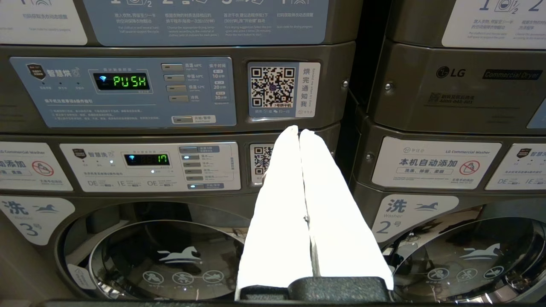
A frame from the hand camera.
Please estimate the real-world length of the control panels, taking its longest visible dimension. Answer in a sentence.

The true length of the control panels, not its pixel size, is 0.284 metres.

